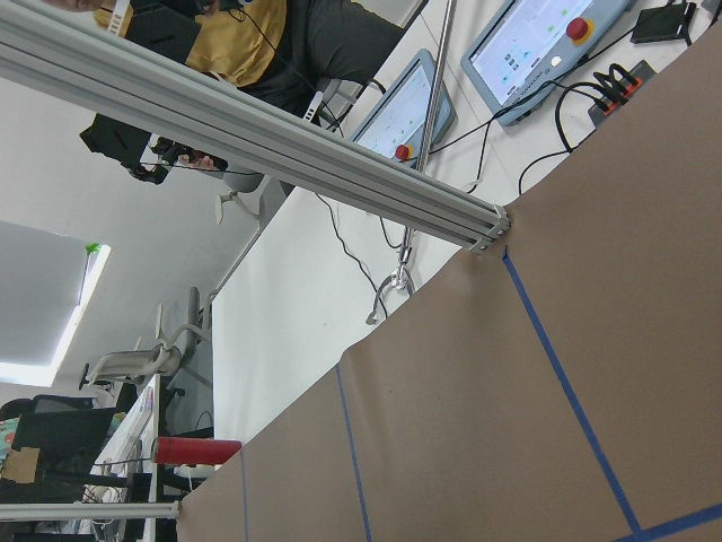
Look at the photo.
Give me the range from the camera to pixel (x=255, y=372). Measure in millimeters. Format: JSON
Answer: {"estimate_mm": 1453}
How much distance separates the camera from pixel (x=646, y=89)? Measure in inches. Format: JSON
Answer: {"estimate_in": 22.7}
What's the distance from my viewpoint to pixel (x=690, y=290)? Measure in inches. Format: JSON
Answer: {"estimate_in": 19.4}
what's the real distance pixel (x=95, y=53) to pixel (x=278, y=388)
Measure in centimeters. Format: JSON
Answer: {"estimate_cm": 103.2}
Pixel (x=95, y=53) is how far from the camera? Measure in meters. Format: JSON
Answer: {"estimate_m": 0.406}
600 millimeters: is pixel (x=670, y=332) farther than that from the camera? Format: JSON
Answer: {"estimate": false}
